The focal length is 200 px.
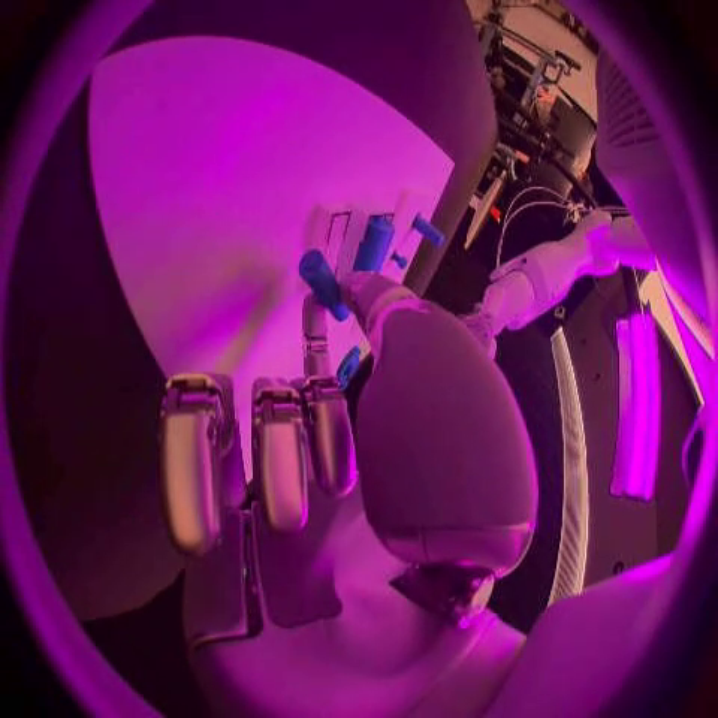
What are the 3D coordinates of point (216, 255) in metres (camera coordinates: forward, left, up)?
(0.079, 0.067, 0.040)

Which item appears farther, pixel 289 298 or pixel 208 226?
pixel 289 298

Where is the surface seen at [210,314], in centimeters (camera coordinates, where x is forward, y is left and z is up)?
(9.3, 7.9, 1.9)

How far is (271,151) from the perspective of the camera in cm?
7.0

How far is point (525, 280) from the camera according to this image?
299 mm

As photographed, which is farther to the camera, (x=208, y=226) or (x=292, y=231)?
(x=292, y=231)

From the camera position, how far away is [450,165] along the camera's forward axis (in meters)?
0.239

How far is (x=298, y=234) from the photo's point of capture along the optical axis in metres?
0.116

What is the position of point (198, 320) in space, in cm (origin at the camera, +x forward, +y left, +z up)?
(8.8, 8.4, 1.6)

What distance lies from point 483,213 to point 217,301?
1.813m

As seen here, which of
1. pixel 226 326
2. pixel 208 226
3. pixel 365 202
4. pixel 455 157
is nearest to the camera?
pixel 208 226

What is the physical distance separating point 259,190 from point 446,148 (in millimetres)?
261

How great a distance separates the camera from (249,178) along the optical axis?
7.0 cm

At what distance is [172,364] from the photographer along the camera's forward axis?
0.278 feet

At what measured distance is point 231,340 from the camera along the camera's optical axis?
117 millimetres

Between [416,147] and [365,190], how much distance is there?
0.080m

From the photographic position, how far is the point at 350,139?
9.8 centimetres

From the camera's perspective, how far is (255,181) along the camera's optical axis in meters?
0.073

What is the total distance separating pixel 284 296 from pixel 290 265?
0.021 meters

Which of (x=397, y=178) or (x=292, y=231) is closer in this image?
(x=292, y=231)

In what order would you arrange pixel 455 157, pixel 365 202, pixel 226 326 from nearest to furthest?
pixel 226 326 → pixel 365 202 → pixel 455 157

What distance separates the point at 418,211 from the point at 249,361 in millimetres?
249

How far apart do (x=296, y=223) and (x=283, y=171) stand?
30 mm
